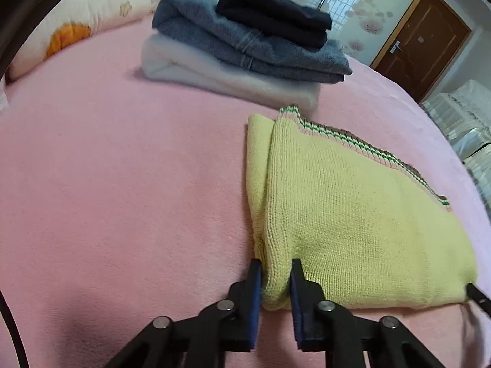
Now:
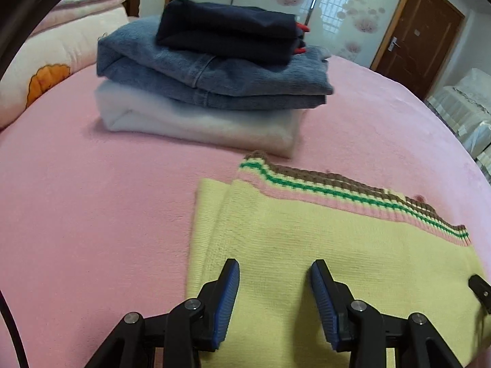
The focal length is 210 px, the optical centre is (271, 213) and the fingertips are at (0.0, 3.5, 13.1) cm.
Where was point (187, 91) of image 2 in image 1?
[235, 54]
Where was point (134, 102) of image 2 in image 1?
[183, 56]
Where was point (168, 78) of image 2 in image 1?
[220, 41]
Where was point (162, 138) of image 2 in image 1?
[201, 90]
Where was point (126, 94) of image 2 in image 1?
[177, 48]
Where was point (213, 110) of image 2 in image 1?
[254, 73]
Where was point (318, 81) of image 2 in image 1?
[342, 64]
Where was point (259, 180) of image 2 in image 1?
[298, 123]
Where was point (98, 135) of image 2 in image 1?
[139, 80]
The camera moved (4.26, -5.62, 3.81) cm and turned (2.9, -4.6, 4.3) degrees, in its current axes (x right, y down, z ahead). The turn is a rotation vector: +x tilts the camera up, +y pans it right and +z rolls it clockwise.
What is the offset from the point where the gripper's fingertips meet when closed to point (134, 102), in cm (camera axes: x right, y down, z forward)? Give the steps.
Match in image 1: (183, 56)
Lens distortion: too large to triangulate
Depth ≈ 17.0 cm
Right of the camera ≈ -15.1 cm
Down from the camera ≈ -12.2 cm
Offset = (right, down, depth) - fingertips = (-15.1, -12.2, 17.0) - (0.0, 3.5, 13.1) = (-15.1, -15.7, 3.9) cm
Would closing now pinch that exact spot? no
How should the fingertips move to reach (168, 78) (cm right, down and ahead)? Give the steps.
Match in image 1: (220, 41)
Lens distortion: too large to triangulate
Depth ≈ 15.7 cm
Right of the camera ≈ -10.1 cm
Down from the camera ≈ -13.2 cm
Offset = (right, down, depth) - fingertips = (-10.1, -13.2, 15.7) - (0.0, 3.5, 13.1) = (-10.1, -16.7, 2.6) cm
Would closing now pinch that exact spot? no
